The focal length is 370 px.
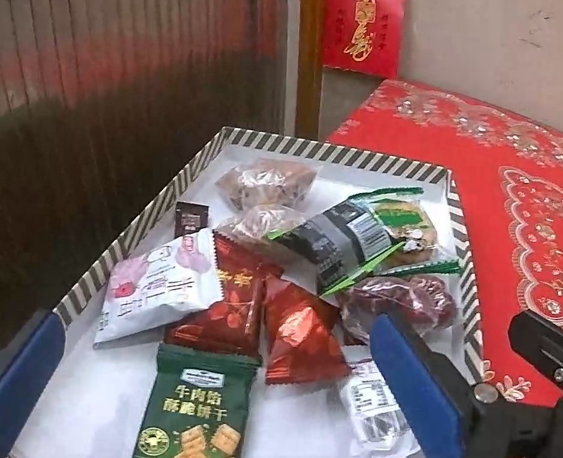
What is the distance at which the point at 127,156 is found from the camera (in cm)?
42.1

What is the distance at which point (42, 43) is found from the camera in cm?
25.9

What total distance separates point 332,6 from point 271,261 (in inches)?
26.45

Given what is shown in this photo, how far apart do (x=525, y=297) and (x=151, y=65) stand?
46.9 centimetres

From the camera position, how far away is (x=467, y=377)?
0.170 metres

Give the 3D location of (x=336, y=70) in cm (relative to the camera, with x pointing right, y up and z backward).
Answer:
(13.6, 35.4, -77.5)

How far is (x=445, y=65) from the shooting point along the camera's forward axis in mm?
662

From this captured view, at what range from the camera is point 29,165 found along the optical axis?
0.972 ft

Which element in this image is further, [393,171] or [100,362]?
[393,171]

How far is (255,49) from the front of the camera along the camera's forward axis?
60.9 cm

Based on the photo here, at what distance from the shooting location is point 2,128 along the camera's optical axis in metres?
0.255

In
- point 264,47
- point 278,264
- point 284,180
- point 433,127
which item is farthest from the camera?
point 264,47

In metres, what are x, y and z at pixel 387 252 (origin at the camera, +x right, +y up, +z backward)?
(0.062, -0.014, -0.209)

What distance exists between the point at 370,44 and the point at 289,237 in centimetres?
63.7

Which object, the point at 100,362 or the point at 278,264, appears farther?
the point at 278,264

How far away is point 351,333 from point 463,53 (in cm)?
69.0

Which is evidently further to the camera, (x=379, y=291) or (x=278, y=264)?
(x=278, y=264)

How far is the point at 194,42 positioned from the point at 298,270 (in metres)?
0.381

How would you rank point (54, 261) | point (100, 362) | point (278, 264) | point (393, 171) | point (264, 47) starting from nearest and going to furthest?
1. point (100, 362)
2. point (278, 264)
3. point (393, 171)
4. point (54, 261)
5. point (264, 47)

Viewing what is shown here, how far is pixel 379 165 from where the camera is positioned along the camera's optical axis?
32.4cm

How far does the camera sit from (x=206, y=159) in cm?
31.5

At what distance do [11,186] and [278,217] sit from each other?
0.860 ft

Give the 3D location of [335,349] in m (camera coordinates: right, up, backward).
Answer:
(0.029, -0.060, -0.177)
